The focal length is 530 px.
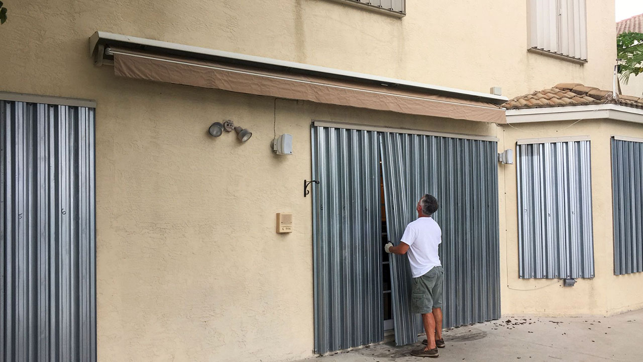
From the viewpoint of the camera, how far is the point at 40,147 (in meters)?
4.48

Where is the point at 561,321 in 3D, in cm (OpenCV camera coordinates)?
(353, 205, 773)

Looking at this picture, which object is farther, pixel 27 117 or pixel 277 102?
pixel 277 102

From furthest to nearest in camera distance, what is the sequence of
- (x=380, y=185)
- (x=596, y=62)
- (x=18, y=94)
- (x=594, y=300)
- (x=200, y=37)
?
1. (x=596, y=62)
2. (x=594, y=300)
3. (x=380, y=185)
4. (x=200, y=37)
5. (x=18, y=94)

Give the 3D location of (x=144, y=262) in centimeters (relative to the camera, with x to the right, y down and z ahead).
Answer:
(-167, 77, 497)

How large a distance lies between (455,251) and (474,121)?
1.92m

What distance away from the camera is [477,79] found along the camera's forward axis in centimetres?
804

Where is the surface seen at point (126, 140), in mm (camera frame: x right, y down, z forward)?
(-1823, -383, 4934)

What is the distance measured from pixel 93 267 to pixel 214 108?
1943mm

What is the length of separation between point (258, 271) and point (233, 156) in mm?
1262

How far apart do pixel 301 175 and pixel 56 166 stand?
2.56 meters

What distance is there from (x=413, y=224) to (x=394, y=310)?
1.15 m

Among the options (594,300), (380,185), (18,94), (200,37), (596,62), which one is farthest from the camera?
(596,62)

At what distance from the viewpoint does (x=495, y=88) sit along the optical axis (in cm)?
802

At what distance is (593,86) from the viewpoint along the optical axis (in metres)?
9.84

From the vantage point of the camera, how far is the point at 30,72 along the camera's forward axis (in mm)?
4504

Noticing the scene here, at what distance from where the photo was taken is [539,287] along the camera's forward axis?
26.6ft

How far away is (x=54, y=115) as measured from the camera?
4.56 m

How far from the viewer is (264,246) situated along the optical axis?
5754mm

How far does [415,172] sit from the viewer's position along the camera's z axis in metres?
6.96

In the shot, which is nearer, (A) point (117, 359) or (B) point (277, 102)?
(A) point (117, 359)

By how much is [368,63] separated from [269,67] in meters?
1.69

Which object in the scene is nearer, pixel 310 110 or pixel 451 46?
pixel 310 110
